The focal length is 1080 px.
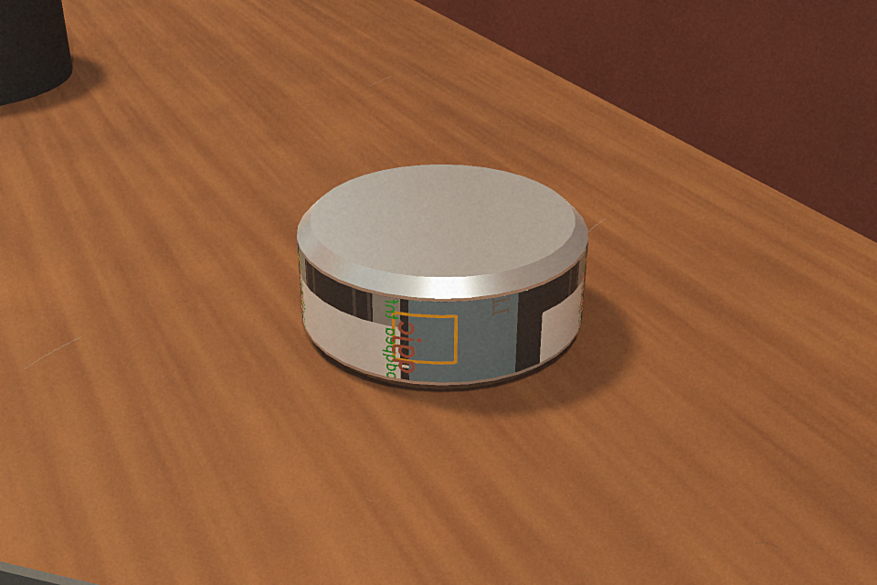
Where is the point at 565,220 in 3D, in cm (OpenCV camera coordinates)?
(3.7, -2.1, 31.2)

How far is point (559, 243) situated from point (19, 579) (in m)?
0.160

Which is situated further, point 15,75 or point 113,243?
point 15,75

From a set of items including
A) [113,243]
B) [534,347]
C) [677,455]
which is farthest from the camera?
[113,243]

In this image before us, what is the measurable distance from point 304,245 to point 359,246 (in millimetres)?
17

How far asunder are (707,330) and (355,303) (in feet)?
0.362

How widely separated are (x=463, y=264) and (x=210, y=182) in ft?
0.558

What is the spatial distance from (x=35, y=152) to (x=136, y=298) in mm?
143

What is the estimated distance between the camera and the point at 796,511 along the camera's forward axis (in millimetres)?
255

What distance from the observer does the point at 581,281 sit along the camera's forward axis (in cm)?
30.8

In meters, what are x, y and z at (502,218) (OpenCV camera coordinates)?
(0.019, -0.021, 0.313)

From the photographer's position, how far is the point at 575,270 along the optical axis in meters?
0.300

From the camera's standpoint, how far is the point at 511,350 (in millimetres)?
293

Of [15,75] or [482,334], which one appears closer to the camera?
[482,334]

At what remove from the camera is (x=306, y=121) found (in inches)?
19.07

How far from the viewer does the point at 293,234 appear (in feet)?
1.258

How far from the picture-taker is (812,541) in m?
0.246

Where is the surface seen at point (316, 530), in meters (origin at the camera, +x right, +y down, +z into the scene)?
(-0.028, 0.055, 0.248)

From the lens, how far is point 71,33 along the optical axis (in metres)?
0.607

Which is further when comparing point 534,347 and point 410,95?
point 410,95

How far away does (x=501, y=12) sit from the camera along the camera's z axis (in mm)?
579

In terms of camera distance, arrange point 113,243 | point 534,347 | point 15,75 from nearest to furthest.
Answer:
1. point 534,347
2. point 113,243
3. point 15,75
